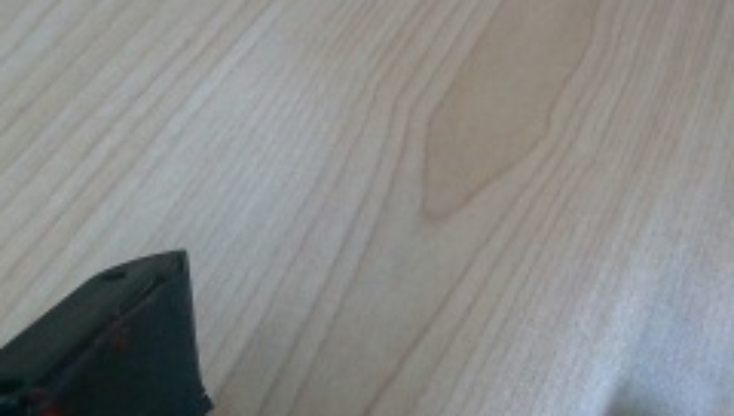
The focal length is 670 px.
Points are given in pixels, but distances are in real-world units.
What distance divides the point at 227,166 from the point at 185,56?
0.099 feet

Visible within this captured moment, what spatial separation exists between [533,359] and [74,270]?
0.260 feet

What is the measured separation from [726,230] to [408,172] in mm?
63

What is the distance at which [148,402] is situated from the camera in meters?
0.076

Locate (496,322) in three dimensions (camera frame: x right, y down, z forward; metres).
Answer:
(0.023, 0.020, 0.113)

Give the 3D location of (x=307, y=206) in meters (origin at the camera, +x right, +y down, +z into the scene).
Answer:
(-0.011, 0.000, 0.125)

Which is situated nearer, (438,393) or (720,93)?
(438,393)

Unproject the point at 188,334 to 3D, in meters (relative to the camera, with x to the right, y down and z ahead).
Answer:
(-0.023, 0.016, 0.086)

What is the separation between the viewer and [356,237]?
0.121 metres

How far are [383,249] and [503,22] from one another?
6.7cm

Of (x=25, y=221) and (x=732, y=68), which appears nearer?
(x=25, y=221)

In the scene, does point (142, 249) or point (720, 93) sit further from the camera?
point (720, 93)

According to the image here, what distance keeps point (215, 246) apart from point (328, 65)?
0.048 m

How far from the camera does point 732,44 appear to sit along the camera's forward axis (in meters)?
0.154

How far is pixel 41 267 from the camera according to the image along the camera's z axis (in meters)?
0.116

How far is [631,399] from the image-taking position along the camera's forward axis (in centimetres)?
10.6

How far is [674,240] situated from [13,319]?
0.386 ft

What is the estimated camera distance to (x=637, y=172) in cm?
13.2

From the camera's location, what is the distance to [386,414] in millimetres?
103

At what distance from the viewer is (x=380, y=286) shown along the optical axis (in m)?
0.116

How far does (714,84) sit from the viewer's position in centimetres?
14.7
